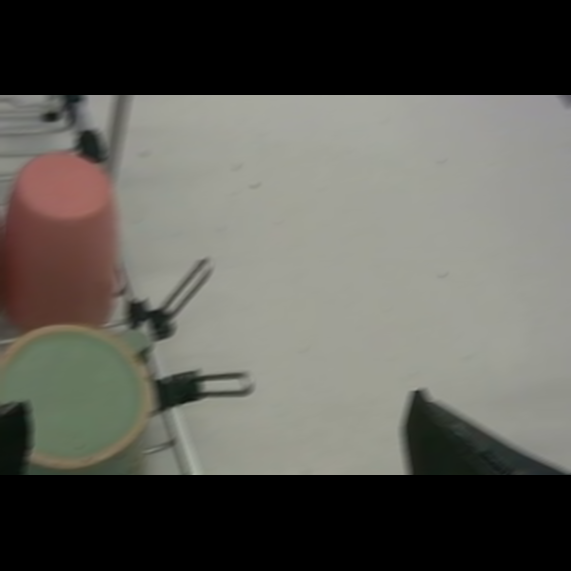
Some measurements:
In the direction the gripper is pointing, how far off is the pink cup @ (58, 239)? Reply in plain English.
For the fingertips to be even with the pink cup @ (58, 239), the arm must advance 0.188 meters.
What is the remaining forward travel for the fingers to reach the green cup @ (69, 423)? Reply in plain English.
The green cup @ (69, 423) lies ahead of the gripper tips, along the gripper axis, by 0.074 meters.
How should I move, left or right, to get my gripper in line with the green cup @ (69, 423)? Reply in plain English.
Horizontally, the green cup @ (69, 423) is offset from the gripper to the left.
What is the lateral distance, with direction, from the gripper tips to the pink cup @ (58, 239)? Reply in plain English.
The arm's lateral step to align the jaws with the pink cup @ (58, 239) is 0.096 meters left.
